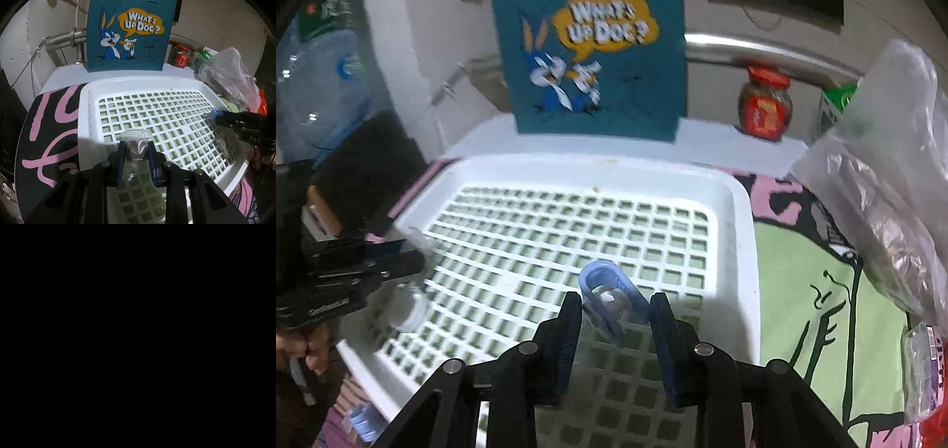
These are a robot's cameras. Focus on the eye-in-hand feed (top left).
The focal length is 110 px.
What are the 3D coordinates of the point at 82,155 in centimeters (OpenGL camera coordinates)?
(-5.6, -4.0, -9.3)

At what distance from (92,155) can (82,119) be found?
5.0cm

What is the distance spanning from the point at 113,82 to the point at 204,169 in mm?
215

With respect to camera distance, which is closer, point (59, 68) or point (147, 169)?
point (147, 169)

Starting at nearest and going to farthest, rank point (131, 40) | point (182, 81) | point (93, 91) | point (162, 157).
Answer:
point (162, 157)
point (93, 91)
point (182, 81)
point (131, 40)

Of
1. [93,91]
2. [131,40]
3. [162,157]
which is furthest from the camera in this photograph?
[131,40]

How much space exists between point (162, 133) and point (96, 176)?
0.115 metres

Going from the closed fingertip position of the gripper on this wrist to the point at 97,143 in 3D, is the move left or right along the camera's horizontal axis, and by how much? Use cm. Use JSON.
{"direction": "left", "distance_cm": 5.0}

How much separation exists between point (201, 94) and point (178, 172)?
266 millimetres

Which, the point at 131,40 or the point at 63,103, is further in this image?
the point at 131,40

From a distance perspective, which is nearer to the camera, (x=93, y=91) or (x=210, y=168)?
(x=210, y=168)

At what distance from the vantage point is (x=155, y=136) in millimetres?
150

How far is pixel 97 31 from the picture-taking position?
20.5cm

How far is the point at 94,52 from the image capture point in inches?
9.84

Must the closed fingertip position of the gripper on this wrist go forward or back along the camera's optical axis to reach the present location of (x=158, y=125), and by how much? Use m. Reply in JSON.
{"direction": "forward", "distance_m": 0.034}

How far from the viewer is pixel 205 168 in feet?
0.396

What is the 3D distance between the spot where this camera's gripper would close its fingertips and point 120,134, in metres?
0.029

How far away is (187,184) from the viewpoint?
0.212 feet

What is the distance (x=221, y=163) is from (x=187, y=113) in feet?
0.393

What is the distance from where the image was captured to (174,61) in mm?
402

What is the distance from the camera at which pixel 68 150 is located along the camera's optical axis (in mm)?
124

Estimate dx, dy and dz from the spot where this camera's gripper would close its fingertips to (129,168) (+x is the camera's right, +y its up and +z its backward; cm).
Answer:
(-0.8, -2.7, 1.6)

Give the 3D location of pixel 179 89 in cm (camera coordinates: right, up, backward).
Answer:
(10.9, 6.9, -24.8)

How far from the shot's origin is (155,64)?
1.096ft

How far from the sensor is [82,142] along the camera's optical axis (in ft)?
0.338

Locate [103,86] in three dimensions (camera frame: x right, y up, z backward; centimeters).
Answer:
(-6.3, 5.5, -18.6)

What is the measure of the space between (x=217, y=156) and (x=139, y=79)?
8.22 inches
